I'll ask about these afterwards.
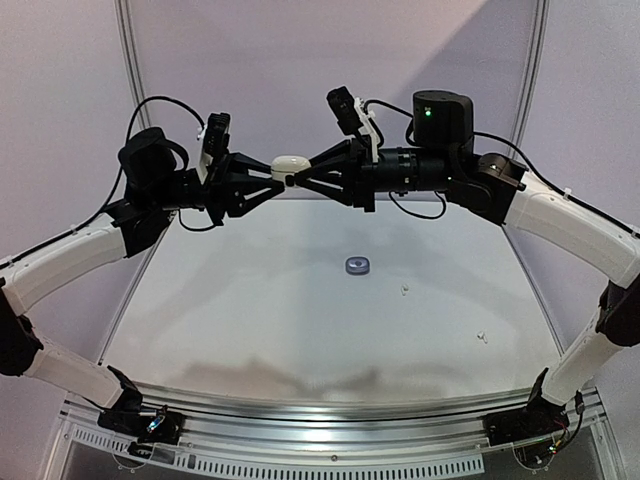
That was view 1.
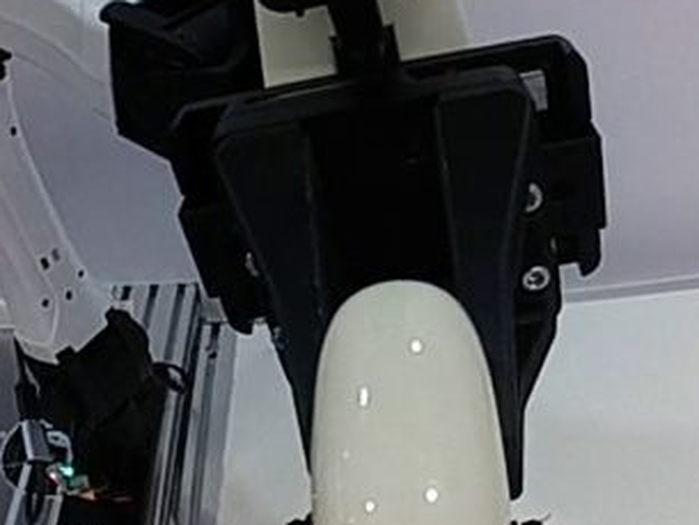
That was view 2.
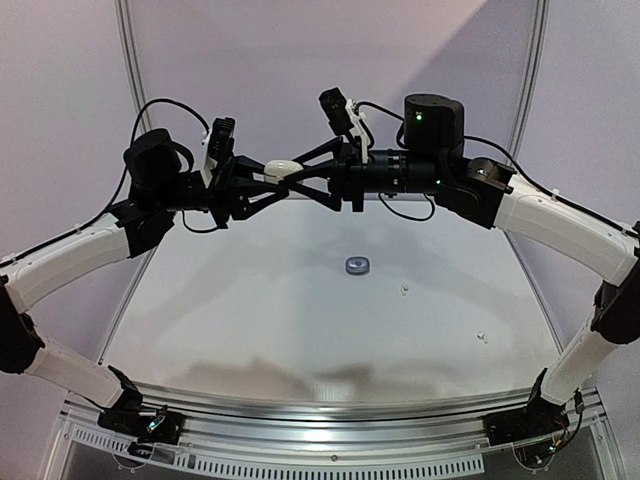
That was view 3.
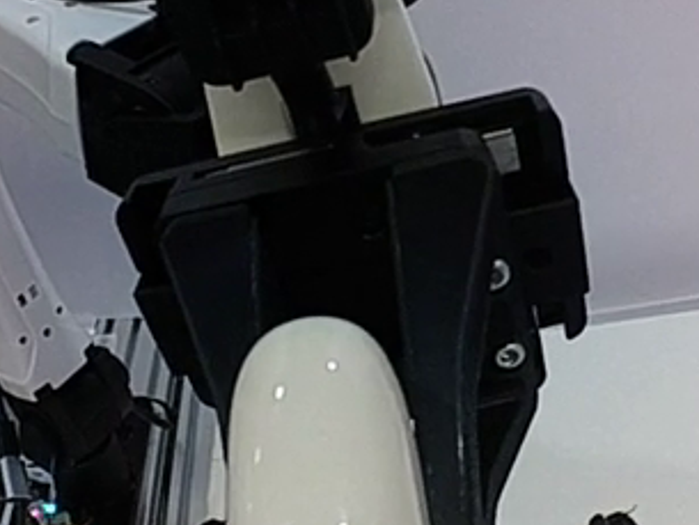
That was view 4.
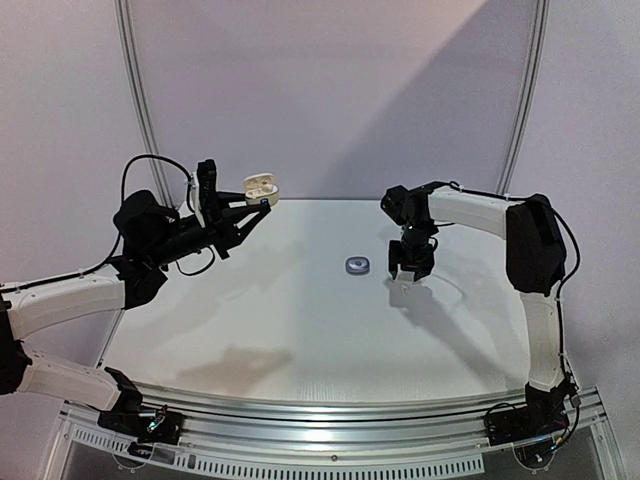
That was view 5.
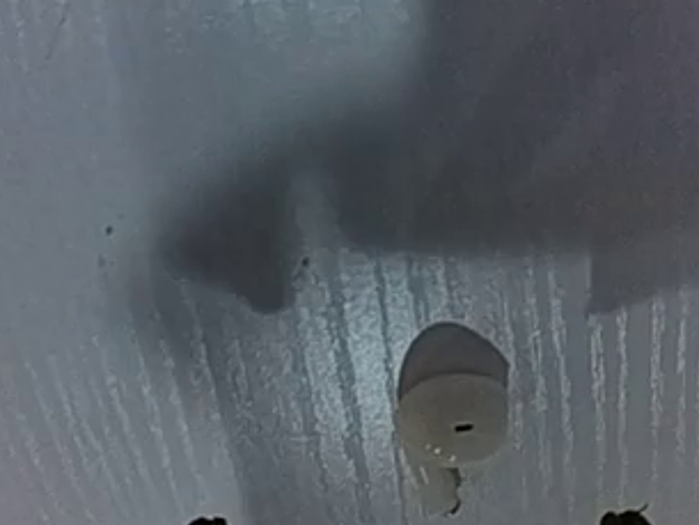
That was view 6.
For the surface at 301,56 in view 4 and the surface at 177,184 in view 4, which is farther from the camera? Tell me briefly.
That's the surface at 177,184 in view 4.
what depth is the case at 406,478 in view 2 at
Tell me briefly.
The depth is 7.6 cm.
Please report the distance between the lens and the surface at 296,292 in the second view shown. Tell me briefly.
13.7 cm, roughly.
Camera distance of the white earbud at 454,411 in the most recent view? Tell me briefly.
Its depth is about 12.5 cm.
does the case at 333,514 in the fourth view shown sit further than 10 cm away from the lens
nope
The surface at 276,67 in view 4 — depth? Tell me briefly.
Estimated at 13.7 cm.
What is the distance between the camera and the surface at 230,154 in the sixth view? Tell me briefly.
About 11.8 cm.
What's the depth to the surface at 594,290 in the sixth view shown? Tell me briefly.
12.3 cm or so.
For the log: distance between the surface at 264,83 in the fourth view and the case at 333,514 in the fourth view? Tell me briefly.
About 11.7 cm apart.
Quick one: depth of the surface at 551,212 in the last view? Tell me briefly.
Approximately 11.8 cm.
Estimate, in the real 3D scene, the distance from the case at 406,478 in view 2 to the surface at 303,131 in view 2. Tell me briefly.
I get 9.8 cm.
